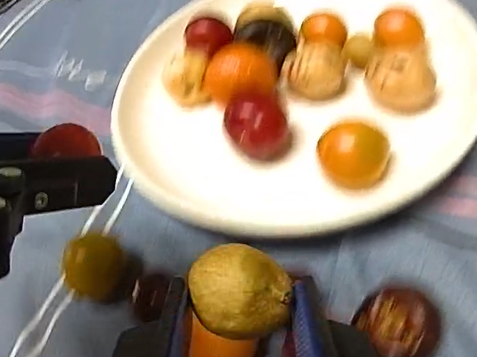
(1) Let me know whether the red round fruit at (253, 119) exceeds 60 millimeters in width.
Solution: nope
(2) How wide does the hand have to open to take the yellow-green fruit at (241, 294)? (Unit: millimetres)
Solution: 26 millimeters
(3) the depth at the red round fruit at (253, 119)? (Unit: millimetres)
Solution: 255 millimeters
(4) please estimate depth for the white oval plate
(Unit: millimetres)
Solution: 298 millimeters
